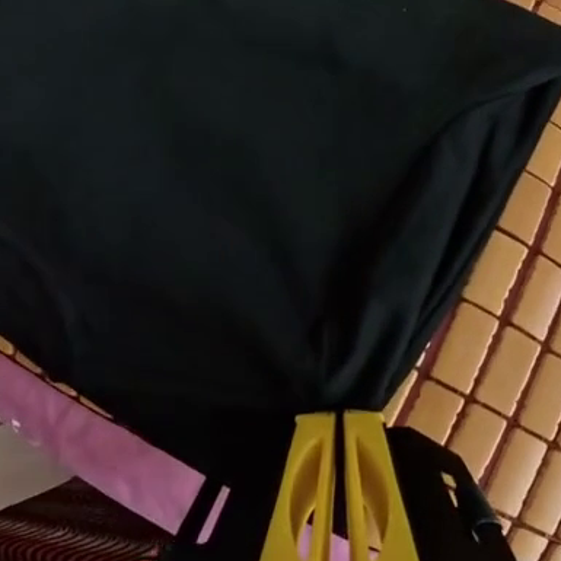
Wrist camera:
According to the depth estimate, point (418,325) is 0.17 meters from the camera.
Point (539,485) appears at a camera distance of 0.15 meters.
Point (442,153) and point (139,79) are 0.17 meters apart.
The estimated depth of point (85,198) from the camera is 0.21 meters.
